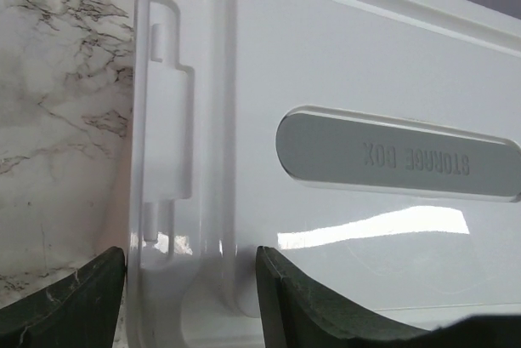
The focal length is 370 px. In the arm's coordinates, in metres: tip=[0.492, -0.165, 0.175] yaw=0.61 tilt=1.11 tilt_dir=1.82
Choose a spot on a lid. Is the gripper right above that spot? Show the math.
Lid: at (350, 122)
Where the gripper would land: (192, 255)
Gap right in the image ~ 0.079 m
Gap up in the image ~ 0.066 m
Image right, in the arm's axes = (cos(yaw), sin(yaw)) = (cos(0.61), sin(0.61)) = (0.820, 0.573)
Image up, in the arm's axes = (-sin(yaw), cos(yaw)) = (-0.573, 0.820)
Move = gap right * image right + gap up * image up = 0.079 * (0.820, 0.573) + 0.066 * (-0.573, 0.820) = (0.027, 0.099) m
Target = tip + move = (0.492, -0.165) + (0.027, 0.099) = (0.519, -0.066) m
Distance to move = sqrt(0.027**2 + 0.099**2) = 0.103 m
Lined up (within 0.02 m)? 0.103 >= 0.02, so no
